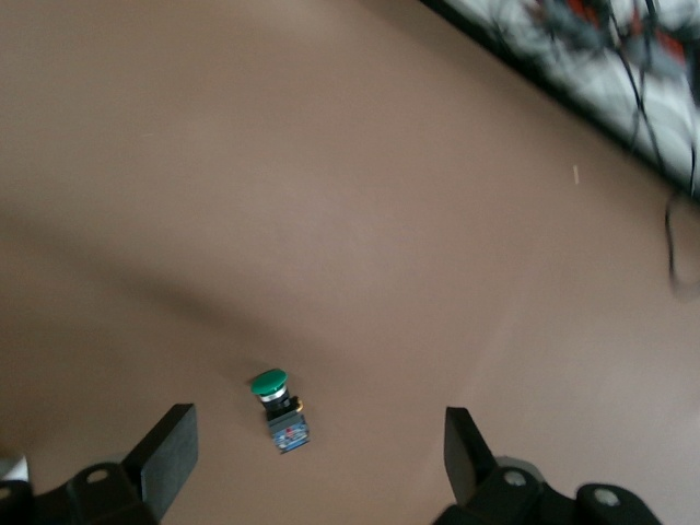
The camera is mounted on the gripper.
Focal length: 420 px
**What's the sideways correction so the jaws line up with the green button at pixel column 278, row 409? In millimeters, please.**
63 millimeters left

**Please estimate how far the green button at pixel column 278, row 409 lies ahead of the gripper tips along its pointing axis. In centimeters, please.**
25.7 centimeters

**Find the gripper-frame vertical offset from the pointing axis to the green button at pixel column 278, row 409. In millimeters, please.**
120 millimeters down

